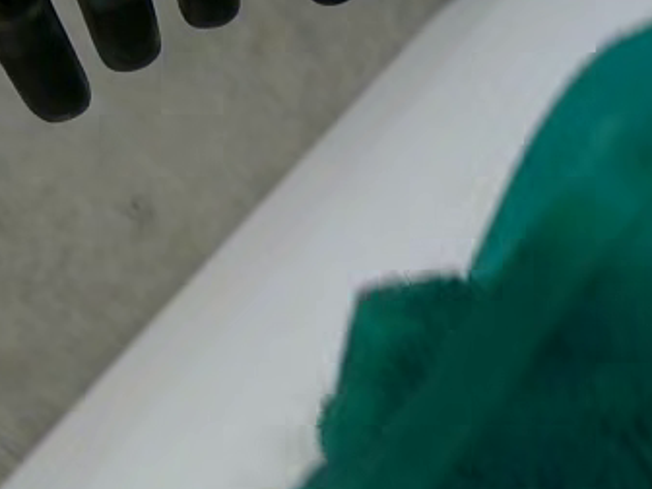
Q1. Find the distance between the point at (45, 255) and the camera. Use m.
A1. 0.601 m

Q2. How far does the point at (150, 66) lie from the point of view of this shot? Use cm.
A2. 67.1 cm

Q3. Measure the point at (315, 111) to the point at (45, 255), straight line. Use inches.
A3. 11.6 in

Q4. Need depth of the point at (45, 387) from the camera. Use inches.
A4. 23.1 in

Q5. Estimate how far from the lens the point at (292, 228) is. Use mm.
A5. 549 mm

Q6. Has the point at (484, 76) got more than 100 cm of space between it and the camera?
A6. No

